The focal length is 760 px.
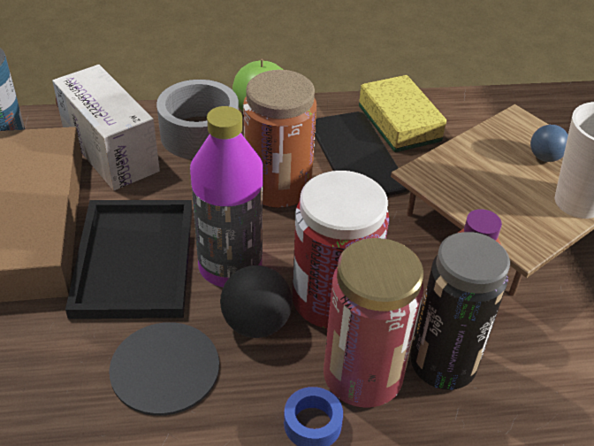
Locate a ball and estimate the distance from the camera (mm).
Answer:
(255,301), 672 mm

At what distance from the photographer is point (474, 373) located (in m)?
0.675

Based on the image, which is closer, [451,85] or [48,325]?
[48,325]

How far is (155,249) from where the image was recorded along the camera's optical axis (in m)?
0.790

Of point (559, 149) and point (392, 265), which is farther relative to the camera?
point (559, 149)

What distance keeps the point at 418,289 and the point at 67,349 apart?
13.09 inches

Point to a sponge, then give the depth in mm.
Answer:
[401, 113], 921 mm

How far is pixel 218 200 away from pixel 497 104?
48.1cm

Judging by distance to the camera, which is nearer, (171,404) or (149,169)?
(171,404)

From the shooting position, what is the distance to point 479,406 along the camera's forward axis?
0.672m

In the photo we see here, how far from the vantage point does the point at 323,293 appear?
0.687m

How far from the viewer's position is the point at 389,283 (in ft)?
1.887

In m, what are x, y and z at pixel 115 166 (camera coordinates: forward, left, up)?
(0.835, 0.199, 0.062)

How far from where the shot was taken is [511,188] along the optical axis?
0.790 metres

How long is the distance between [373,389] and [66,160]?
1.362 feet

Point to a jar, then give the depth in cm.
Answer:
(459, 309), 60.1 cm

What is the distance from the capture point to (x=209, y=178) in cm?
66.9

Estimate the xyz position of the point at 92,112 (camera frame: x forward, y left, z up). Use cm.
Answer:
(83.2, 22.4, 12.0)

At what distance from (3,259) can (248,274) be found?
9.25 inches

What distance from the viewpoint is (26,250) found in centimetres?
72.4

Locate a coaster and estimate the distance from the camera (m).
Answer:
(163, 369), 0.683 m
